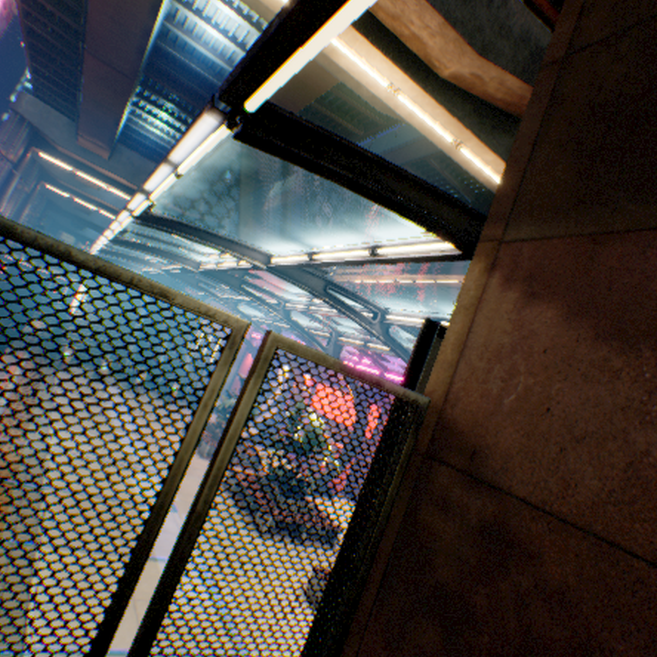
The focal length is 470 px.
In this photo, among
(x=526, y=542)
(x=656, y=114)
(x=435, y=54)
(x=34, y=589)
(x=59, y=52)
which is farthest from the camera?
(x=59, y=52)

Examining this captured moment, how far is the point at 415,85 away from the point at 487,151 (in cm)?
297

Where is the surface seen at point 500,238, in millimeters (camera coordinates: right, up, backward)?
(1185, 614, -3112)

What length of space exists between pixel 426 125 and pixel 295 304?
340 inches

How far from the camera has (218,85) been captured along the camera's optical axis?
21299 mm

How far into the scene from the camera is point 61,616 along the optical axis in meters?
2.20

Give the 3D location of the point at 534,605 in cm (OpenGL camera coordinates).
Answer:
(92, -122, -208)

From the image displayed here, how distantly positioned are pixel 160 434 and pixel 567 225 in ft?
69.6

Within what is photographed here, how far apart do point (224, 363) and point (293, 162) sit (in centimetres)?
249

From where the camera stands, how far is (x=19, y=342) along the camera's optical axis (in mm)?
31772

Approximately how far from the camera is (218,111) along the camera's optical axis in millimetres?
4061

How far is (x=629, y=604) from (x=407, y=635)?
1.24 meters

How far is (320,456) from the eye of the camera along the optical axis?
2442 centimetres

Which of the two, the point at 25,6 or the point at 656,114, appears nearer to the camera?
the point at 656,114

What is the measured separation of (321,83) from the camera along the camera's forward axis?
1576 centimetres

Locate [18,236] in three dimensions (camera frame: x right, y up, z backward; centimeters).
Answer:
(-120, 37, -196)

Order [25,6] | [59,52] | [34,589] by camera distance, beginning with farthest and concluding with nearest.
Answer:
[59,52] → [25,6] → [34,589]

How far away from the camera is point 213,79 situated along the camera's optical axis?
2116 centimetres

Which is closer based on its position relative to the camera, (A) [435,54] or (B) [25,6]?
(A) [435,54]

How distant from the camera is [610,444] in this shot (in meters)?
2.04

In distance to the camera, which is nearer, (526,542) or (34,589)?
(526,542)

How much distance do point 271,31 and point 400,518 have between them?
3.05 m

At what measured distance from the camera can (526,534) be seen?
2.22 metres
